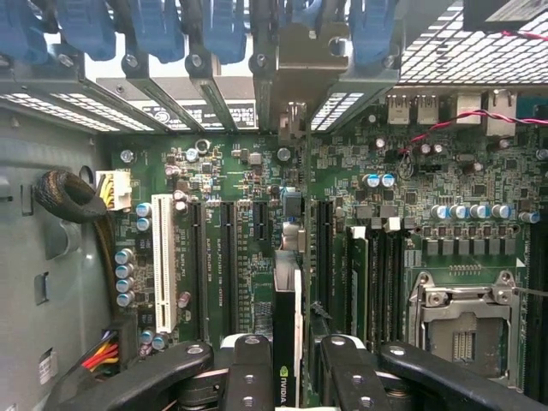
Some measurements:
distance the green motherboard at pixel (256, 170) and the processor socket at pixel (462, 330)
6.8 inches
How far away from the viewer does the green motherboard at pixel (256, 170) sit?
8.5 inches
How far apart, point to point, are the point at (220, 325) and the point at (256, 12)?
7.3 inches
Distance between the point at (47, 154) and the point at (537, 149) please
11.4 inches
